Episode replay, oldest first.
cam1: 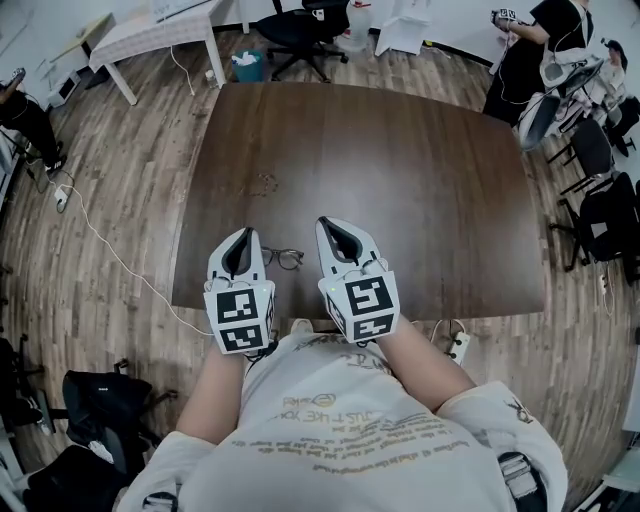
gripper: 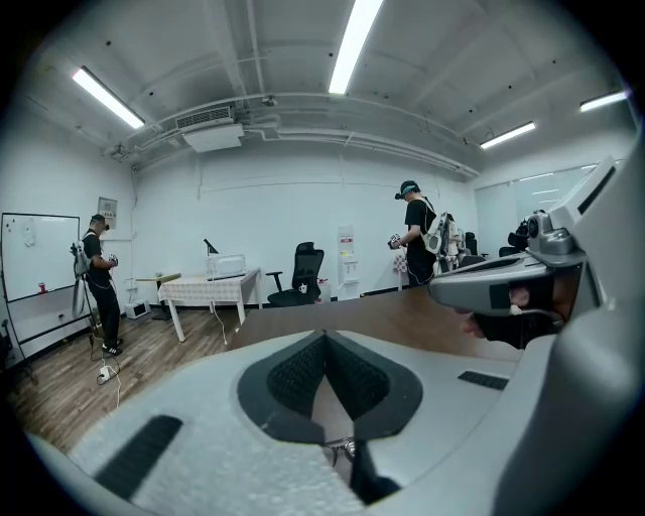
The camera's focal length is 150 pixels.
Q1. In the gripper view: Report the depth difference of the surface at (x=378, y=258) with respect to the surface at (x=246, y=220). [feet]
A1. Approximately 1.4 ft

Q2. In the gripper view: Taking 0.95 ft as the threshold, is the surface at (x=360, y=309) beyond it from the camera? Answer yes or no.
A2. Yes

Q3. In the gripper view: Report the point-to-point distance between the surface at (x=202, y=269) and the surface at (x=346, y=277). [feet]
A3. Approximately 8.2 ft

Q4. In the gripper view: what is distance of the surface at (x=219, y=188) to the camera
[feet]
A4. Approximately 7.4 ft

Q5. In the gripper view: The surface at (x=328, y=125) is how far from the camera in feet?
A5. Approximately 7.1 ft

